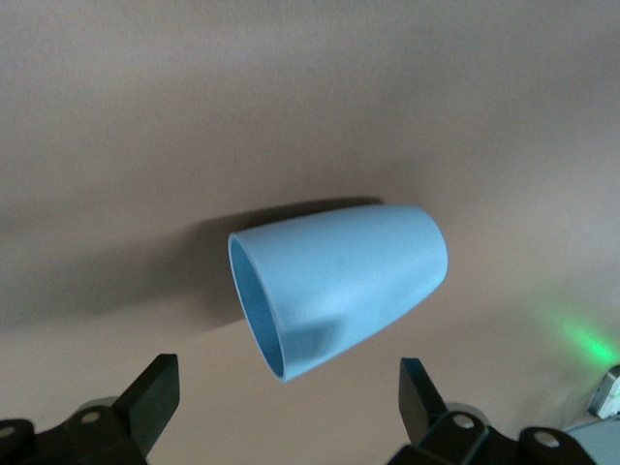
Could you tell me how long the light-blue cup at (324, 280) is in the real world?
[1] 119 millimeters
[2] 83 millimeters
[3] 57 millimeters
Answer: [1] 119 millimeters
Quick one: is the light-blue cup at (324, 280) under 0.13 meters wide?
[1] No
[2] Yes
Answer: [2] Yes
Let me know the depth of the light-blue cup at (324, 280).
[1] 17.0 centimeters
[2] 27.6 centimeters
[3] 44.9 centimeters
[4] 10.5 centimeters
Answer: [1] 17.0 centimeters
